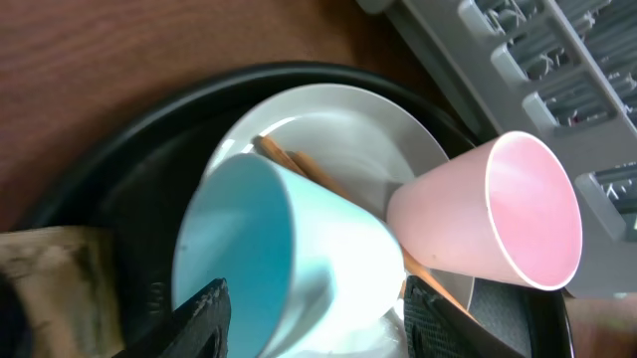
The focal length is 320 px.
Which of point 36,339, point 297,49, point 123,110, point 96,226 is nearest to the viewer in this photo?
point 36,339

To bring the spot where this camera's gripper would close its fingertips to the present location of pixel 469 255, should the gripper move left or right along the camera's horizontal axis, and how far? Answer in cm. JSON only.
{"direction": "right", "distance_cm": 7.4}

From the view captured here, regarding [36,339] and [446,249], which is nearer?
[36,339]

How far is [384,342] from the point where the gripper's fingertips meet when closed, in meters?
0.134

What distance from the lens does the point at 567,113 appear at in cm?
21.6

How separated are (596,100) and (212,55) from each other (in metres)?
0.245

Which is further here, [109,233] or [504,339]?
[504,339]

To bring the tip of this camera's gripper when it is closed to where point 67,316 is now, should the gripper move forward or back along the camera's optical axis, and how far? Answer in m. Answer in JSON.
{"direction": "forward", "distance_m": 0.025}

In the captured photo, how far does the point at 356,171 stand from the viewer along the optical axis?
0.222 meters

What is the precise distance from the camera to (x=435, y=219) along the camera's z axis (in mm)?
171

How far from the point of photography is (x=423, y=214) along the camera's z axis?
18.1 cm

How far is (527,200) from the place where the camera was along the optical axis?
179 mm

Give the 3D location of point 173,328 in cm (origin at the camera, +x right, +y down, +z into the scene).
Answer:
(-2.9, 3.0, 6.5)

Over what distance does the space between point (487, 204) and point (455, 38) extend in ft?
0.488

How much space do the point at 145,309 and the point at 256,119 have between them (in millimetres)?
112

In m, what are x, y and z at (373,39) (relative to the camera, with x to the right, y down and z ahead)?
(0.045, -0.117, 0.267)

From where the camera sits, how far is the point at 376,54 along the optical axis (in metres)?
0.264

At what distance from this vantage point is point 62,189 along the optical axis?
0.451 feet

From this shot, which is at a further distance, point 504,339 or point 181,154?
point 504,339

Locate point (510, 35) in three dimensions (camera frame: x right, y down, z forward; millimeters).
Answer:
(129, -98, 216)

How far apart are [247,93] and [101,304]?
0.413 ft

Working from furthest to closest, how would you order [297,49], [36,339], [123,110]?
[297,49]
[123,110]
[36,339]

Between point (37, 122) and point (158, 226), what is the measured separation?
0.077 meters

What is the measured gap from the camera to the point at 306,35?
0.786 feet

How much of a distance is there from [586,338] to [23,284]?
0.407 m

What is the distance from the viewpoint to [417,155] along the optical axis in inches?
9.50

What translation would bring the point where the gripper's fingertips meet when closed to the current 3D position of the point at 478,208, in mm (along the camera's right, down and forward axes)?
(72, -21, 48)
